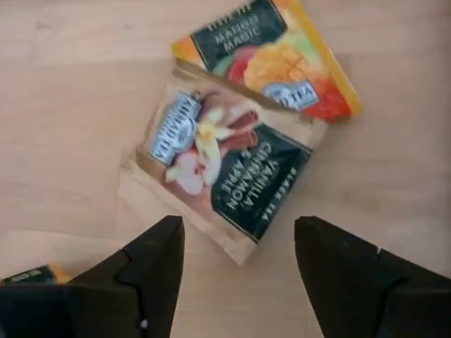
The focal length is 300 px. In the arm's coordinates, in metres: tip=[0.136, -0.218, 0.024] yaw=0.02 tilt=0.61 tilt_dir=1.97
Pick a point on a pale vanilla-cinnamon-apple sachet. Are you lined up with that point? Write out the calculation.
Pale vanilla-cinnamon-apple sachet: pixel (223, 174)
Spot straight below the gripper: (243, 223)
Gap right in the picture ~ -0.008 m
Gap up in the picture ~ 0.020 m
Picture right, in the arm's axes = (cos(yaw), sin(yaw)) = (cos(0.02), sin(0.02)) = (1.000, 0.020)
Picture up, in the arm's axes = (-sin(yaw), cos(yaw)) = (-0.020, 1.000)
Move = gap right * picture right + gap up * picture up = -0.008 * (1.000, 0.020) + 0.020 * (-0.020, 1.000) = (-0.008, 0.020) m
Goal = tip + move = (0.136, -0.218) + (-0.008, 0.020) = (0.128, -0.198) m
Length of the move = sqrt((-0.008)**2 + 0.020**2) = 0.022 m
Lined up (within 0.02 m)? 0.022 >= 0.02, so no
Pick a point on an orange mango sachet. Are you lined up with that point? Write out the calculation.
Orange mango sachet: pixel (270, 56)
Spot straight below the gripper: (243, 223)
Gap right in the picture ~ 0.012 m
Gap up in the picture ~ 0.073 m
Picture right, in the arm's axes = (cos(yaw), sin(yaw)) = (cos(0.02), sin(0.02)) = (1.000, 0.020)
Picture up, in the arm's axes = (-sin(yaw), cos(yaw)) = (-0.020, 1.000)
Move = gap right * picture right + gap up * picture up = 0.012 * (1.000, 0.020) + 0.073 * (-0.020, 1.000) = (0.011, 0.073) m
Goal = tip + move = (0.136, -0.218) + (0.011, 0.073) = (0.147, -0.145) m
Length of the move = sqrt(0.011**2 + 0.073**2) = 0.074 m
Lined up (within 0.02 m)? 0.074 >= 0.02, so no
